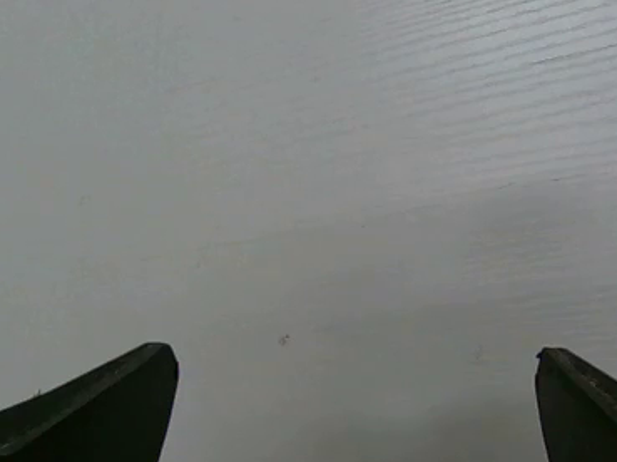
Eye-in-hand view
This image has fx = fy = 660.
how about pixel 495,370, is it farther than 20 cm from the camera
=> yes
In this picture, how far from the camera is pixel 189,149?
=> 27.8 cm
Is pixel 4,362 more distant from the camera than 10 cm?
=> yes
